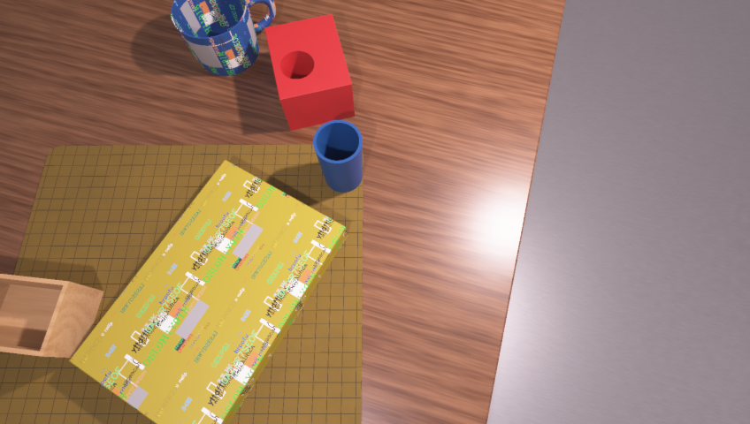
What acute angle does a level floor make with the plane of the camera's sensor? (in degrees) 20
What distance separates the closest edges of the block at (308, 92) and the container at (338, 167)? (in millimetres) 48
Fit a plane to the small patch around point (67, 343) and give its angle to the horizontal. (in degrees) 90
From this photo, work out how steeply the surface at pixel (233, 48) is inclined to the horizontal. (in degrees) 87
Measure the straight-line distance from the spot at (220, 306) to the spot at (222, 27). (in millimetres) 354
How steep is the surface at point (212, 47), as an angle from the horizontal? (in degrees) 88
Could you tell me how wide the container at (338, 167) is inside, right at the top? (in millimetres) 40
